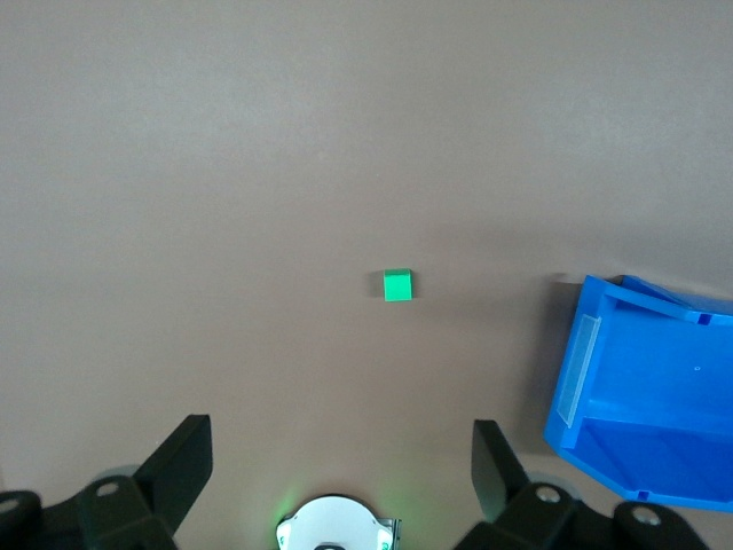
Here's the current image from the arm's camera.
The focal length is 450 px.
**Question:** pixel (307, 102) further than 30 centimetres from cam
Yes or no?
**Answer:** Yes.

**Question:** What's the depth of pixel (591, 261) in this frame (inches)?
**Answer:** 23.4 inches.

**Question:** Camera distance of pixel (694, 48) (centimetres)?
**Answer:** 52.7 centimetres.

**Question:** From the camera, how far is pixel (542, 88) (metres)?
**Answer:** 0.543 metres.

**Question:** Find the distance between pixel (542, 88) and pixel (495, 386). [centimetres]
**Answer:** 40.5 centimetres.

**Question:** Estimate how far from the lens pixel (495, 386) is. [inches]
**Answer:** 25.4 inches.

